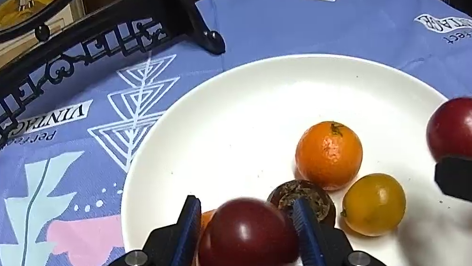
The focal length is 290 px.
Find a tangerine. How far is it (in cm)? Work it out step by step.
Position in the image: (329, 154)
Opposite edges: (299, 139), (358, 169)
Apparent size = sqrt((358 - 299)^2 + (169 - 139)^2) = 66 px
Physical size: about 4.2 cm
Distance = focal length * physical size / apparent size = 290 * 4.2 / 66 = 18.5 cm
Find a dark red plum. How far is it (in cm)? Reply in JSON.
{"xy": [248, 247], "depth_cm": 8.9}
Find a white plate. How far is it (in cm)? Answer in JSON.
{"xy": [250, 109], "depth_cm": 24.9}
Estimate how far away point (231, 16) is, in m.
0.431
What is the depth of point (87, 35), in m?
0.304
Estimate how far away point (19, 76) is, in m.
0.265
